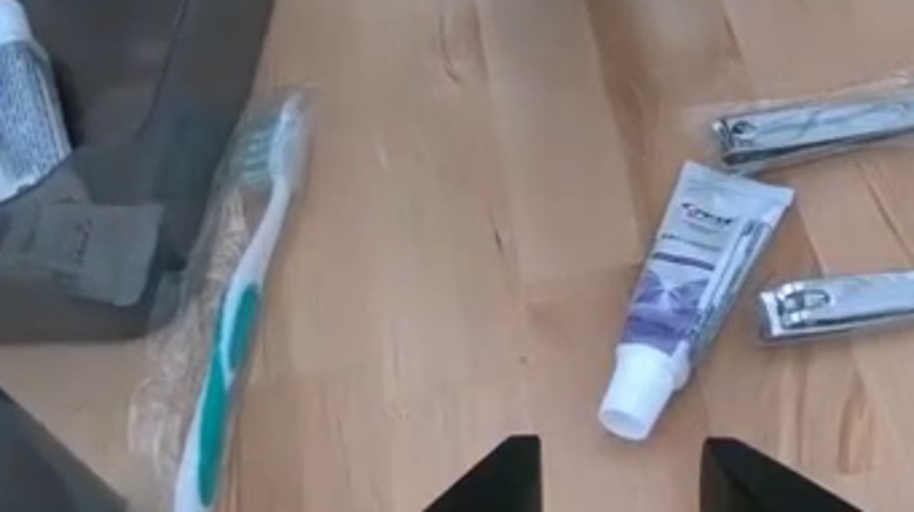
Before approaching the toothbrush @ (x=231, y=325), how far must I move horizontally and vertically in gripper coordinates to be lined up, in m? Left 0.109 m, down 0.035 m.
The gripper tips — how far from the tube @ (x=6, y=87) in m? 0.300 m.
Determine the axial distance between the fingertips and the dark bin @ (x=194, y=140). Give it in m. 0.184 m.
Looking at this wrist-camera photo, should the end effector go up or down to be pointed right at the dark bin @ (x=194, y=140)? Up.
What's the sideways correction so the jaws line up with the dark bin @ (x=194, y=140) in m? Left 0.123 m.
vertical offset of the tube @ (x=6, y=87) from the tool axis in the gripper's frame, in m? Up 0.033 m.
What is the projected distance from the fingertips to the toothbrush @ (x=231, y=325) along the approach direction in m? 0.158 m.
